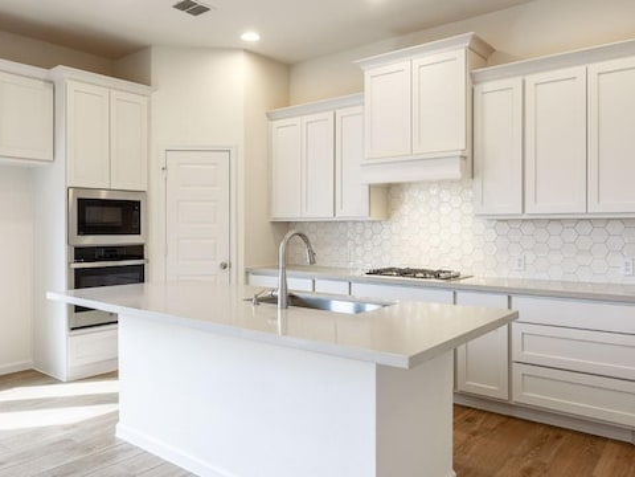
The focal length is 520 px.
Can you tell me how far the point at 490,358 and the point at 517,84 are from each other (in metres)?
1.86

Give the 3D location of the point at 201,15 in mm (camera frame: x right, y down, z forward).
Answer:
(-916, -1760, 4087)

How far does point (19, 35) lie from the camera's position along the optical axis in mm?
4455

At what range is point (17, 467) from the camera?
8.85ft

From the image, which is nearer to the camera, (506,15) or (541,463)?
(541,463)

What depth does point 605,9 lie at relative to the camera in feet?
11.9

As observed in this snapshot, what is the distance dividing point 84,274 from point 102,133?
1217 mm

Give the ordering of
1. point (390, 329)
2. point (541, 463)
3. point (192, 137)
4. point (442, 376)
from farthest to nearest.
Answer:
point (192, 137), point (541, 463), point (442, 376), point (390, 329)

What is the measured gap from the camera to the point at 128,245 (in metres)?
4.61

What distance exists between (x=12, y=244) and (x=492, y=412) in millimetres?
4116

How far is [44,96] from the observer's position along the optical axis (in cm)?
422

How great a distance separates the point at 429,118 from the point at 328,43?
141 centimetres

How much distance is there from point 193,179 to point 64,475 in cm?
282

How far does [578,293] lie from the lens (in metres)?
3.16

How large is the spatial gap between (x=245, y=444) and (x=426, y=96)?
2.77 m

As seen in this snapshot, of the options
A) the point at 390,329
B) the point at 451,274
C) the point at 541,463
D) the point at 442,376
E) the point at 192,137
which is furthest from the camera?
the point at 192,137

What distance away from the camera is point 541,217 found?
3.59m

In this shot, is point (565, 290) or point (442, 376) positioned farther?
point (565, 290)

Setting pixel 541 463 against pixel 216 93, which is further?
pixel 216 93

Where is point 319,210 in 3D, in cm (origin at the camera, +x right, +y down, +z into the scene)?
(2, -26, 477)

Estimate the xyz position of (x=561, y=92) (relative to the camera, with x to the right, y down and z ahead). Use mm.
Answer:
(1580, -949, 3455)

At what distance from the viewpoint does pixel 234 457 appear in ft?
8.06

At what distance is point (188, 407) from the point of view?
266 centimetres
